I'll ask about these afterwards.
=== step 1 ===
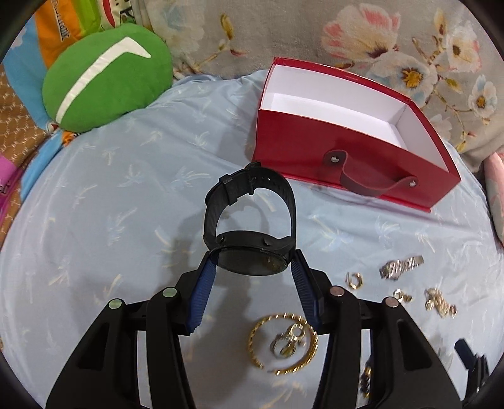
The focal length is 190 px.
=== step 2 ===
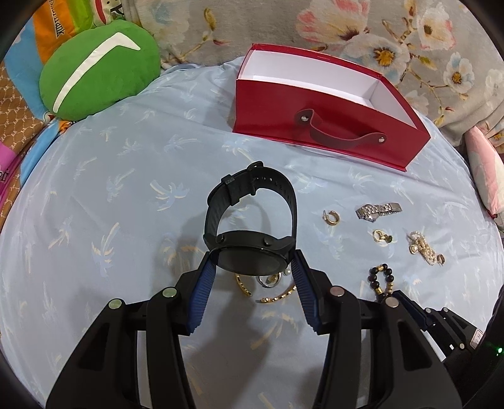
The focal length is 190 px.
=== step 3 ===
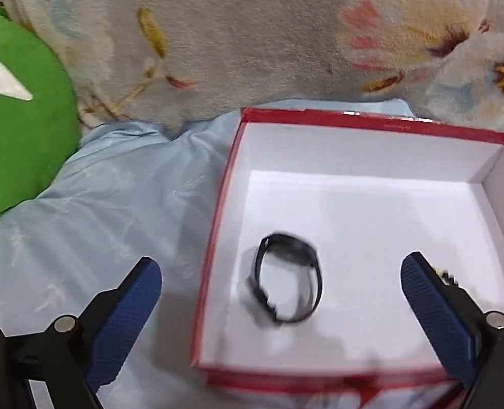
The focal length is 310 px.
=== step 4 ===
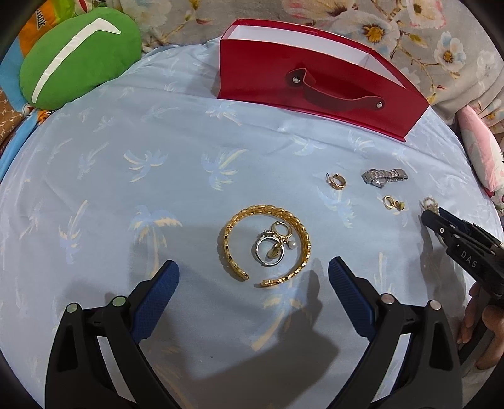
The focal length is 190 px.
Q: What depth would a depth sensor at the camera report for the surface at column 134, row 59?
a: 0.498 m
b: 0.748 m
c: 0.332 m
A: c: 0.332 m
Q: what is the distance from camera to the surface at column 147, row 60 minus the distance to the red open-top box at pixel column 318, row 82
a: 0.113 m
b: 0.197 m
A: a: 0.113 m
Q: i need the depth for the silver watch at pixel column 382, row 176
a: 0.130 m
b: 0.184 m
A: b: 0.184 m
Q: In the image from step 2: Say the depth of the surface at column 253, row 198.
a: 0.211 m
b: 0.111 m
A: a: 0.211 m
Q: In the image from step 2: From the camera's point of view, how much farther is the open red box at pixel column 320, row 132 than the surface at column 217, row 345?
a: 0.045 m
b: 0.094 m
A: b: 0.094 m
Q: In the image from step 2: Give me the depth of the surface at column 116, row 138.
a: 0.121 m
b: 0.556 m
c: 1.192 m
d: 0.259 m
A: d: 0.259 m
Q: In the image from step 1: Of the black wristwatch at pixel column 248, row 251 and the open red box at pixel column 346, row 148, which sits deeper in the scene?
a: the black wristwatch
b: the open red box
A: b: the open red box
